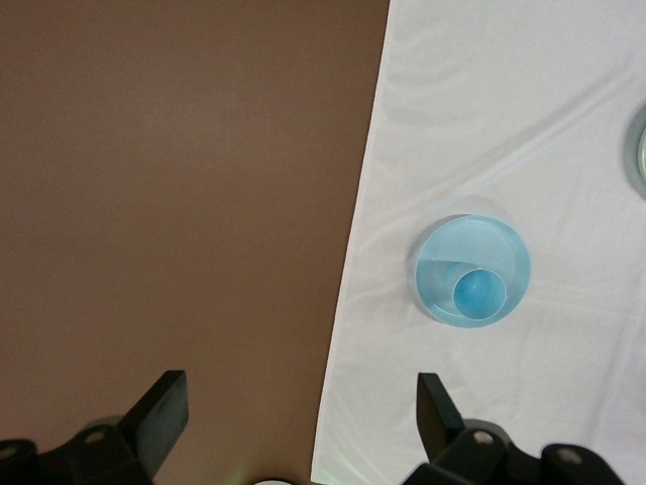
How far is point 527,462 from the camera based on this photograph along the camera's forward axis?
10.2 centimetres

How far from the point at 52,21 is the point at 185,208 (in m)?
0.333

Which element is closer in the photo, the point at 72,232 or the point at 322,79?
the point at 322,79

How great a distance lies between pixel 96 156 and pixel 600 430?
971mm

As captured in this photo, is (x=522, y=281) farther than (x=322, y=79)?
Yes

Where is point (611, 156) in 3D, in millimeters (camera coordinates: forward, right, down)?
(604, 444, -141)

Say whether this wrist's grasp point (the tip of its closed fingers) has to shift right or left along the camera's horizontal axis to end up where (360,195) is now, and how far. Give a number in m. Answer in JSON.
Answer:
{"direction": "right", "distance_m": 0.065}

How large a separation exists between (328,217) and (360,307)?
159 mm

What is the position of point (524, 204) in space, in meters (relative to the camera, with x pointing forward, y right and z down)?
(0.619, 0.315, -0.067)

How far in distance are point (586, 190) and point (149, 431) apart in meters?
0.695

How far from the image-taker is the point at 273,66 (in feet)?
1.933

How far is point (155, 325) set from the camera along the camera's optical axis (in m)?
0.663

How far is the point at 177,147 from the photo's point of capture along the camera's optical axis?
2.005 ft

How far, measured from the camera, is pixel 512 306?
0.644 m

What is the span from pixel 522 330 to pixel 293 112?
51.9 cm

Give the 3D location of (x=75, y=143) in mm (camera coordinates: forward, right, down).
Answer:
(612, -396, -162)

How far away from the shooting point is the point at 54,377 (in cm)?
68.2

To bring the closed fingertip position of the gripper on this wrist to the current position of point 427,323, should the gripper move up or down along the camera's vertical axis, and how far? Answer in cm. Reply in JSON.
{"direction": "down", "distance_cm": 6.7}

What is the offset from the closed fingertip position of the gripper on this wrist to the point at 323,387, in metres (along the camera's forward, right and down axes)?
(0.514, 0.006, 0.182)

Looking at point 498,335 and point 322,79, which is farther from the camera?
point 498,335

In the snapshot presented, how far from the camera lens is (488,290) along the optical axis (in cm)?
63.2

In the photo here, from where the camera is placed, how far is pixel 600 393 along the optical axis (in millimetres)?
673

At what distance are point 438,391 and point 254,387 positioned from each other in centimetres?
60.4

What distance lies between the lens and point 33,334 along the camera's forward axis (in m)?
0.668

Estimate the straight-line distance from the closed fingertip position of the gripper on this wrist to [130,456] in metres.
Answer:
0.079
